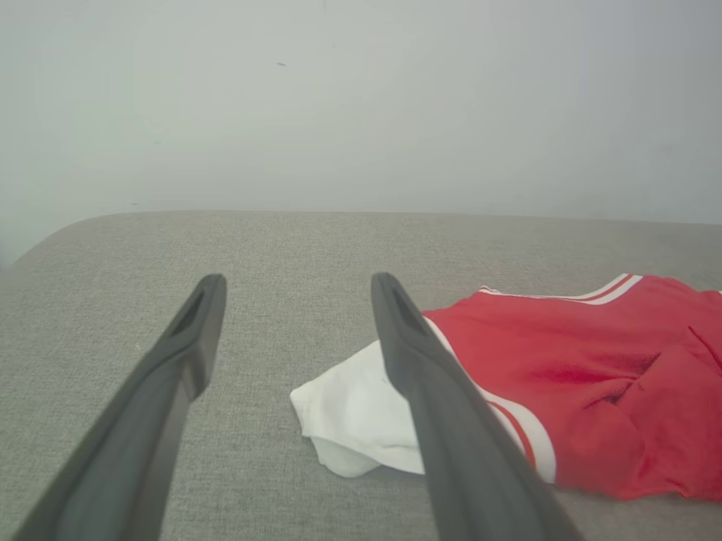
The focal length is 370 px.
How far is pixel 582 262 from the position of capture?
394 mm

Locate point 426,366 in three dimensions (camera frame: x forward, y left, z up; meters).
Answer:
(0.076, -0.013, -0.019)

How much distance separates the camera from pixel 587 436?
7.65 inches

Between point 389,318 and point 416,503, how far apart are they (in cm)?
15.0

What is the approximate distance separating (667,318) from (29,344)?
479 millimetres

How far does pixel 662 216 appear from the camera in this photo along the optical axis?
0.731m

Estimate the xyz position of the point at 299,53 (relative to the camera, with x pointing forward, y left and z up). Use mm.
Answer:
(507, 86, 309)

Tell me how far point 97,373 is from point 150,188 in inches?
18.22

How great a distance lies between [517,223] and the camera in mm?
469

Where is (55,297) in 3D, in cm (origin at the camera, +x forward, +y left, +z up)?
(28.8, 26.7, -2.5)

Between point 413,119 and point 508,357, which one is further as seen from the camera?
point 413,119

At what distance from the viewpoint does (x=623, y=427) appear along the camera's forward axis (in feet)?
0.653

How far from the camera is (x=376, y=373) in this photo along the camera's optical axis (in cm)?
23.9

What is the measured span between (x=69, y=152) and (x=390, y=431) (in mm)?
666

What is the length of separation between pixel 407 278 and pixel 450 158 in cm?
35.4

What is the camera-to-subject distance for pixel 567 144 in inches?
24.84

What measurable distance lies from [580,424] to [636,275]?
25.2 cm

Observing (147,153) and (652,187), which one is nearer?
(147,153)

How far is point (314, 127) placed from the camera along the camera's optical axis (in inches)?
22.31

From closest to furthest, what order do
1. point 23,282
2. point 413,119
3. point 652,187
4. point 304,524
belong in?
point 304,524 → point 23,282 → point 413,119 → point 652,187

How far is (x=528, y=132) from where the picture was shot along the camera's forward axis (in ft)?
2.009

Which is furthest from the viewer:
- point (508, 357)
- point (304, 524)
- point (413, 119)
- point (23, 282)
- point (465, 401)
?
point (413, 119)

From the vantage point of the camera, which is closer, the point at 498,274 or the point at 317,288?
the point at 317,288
